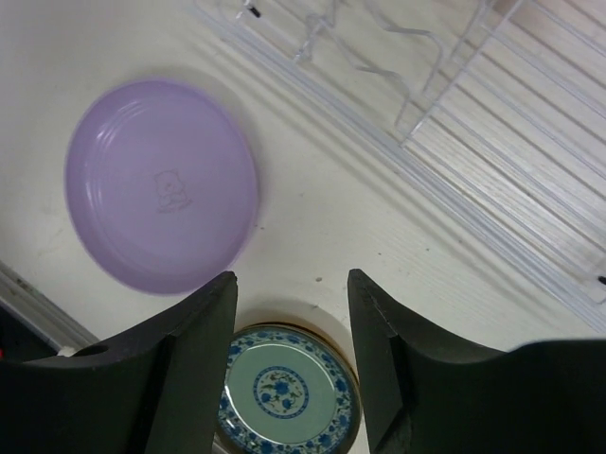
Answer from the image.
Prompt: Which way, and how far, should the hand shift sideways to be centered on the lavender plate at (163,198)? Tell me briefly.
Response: For the lavender plate at (163,198): 132 mm to the left.

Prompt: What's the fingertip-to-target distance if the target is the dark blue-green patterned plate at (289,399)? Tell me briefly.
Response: Approximately 246 mm.

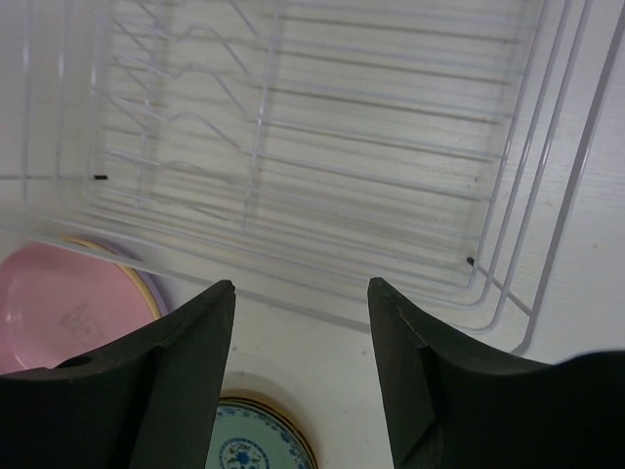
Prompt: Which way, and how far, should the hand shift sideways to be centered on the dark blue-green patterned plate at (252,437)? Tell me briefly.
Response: For the dark blue-green patterned plate at (252,437): 55 mm to the left.

